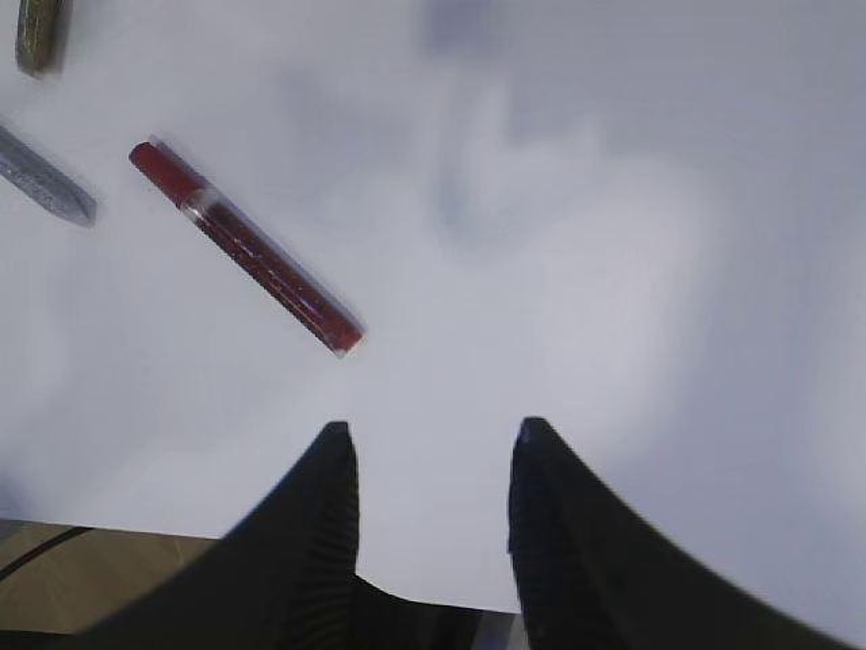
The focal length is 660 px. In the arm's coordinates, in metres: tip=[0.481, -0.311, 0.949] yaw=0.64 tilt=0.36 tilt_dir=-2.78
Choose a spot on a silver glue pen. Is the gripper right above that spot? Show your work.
Silver glue pen: at (42, 183)
Going straight down, the gripper lands at: (555, 243)
Gap right in the image ≈ -0.245 m
Gap up in the image ≈ 0.011 m
Image right, in the arm's axes = (cos(yaw), sin(yaw)) = (cos(0.64), sin(0.64)) = (0.802, 0.597)
Image up, in the arm's axes = (-sin(yaw), cos(yaw)) = (-0.597, 0.802)
Move = gap right × image right + gap up × image up = -0.245 × (0.802, 0.597) + 0.011 × (-0.597, 0.802) = (-0.203, -0.137) m
Goal = tip + move = (0.481, -0.311) + (-0.203, -0.137) = (0.278, -0.448) m
Length of the move = √((-0.203)² + (-0.137)²) = 0.245 m
Lined up (within 0.02 m)? 0.245 ≥ 0.02, so no
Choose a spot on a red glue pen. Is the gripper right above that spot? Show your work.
Red glue pen: at (251, 252)
Going straight down, the gripper lands at: (555, 243)
Gap right in the image ≈ -0.131 m
Gap up in the image ≈ -0.012 m
Image right, in the arm's axes = (cos(yaw), sin(yaw)) = (cos(0.64), sin(0.64)) = (0.802, 0.597)
Image up, in the arm's axes = (-sin(yaw), cos(yaw)) = (-0.597, 0.802)
Move = gap right × image right + gap up × image up = -0.131 × (0.802, 0.597) + (-0.012) × (-0.597, 0.802) = (-0.098, -0.088) m
Goal = tip + move = (0.481, -0.311) + (-0.098, -0.088) = (0.383, -0.399) m
Length of the move = √((-0.098)² + (-0.088)²) = 0.132 m
Lined up (within 0.02 m)? 0.132 ≥ 0.02, so no
